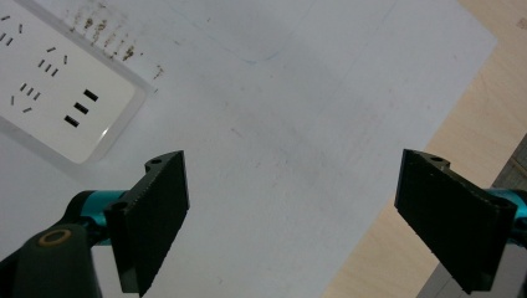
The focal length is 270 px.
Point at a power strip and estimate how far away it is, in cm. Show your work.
Position in the image: (72, 97)
Endpoints: (17, 126), (81, 38)
Size in pixels = sqrt((81 - 17)**2 + (126 - 38)**2) = 109 px
Real size ~ 9.7 cm
Depth = focal length * real size / size in pixels = 270 * 9.7 / 109 = 24.0 cm
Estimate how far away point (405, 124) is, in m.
0.296
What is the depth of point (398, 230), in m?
0.305
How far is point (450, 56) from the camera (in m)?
0.299
